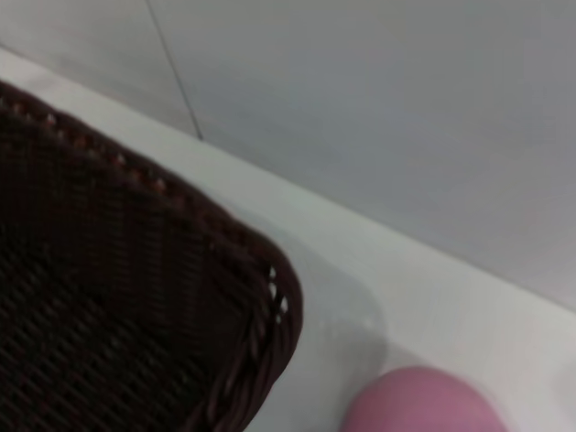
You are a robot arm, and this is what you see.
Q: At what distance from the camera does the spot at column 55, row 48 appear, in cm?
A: It's about 59.7 centimetres away.
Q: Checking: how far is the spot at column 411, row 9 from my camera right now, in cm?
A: The spot at column 411, row 9 sits about 29.1 centimetres away.
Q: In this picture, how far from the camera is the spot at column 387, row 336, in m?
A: It's roughly 0.455 metres from the lens.
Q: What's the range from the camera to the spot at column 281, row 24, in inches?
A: About 14.2 inches.
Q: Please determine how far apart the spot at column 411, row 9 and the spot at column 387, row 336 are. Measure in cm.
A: approx 26.4 centimetres
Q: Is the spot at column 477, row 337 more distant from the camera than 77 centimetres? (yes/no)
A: no
